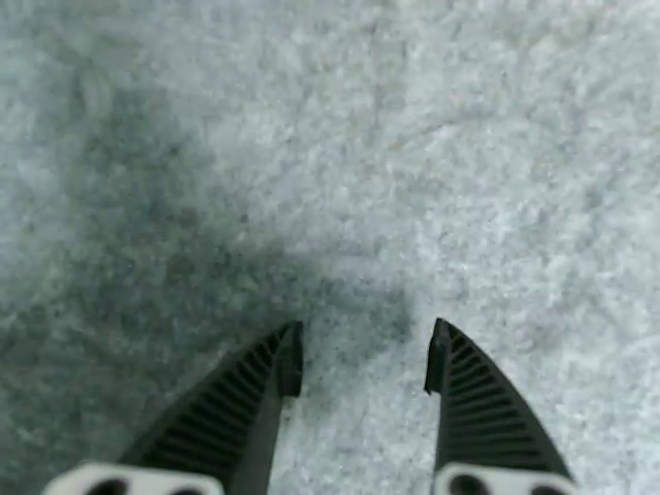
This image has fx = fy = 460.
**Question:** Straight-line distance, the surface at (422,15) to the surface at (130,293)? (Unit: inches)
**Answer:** The surface at (130,293) lies at a distance from the surface at (422,15) of about 4.7 inches.

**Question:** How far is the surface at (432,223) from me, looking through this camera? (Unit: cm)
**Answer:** The camera sees the surface at (432,223) at a depth of 13.6 centimeters.

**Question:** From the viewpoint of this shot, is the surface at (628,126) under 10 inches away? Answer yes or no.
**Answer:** Yes

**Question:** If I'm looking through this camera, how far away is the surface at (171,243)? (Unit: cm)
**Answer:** Relative to the camera, the surface at (171,243) sits at a depth of 13.2 centimeters.

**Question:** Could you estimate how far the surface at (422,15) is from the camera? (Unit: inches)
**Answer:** The distance between the lens and the surface at (422,15) is 5.7 inches.

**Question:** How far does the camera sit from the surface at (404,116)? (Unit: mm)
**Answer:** Along the camera's viewing axis, the surface at (404,116) is 140 millimeters out.

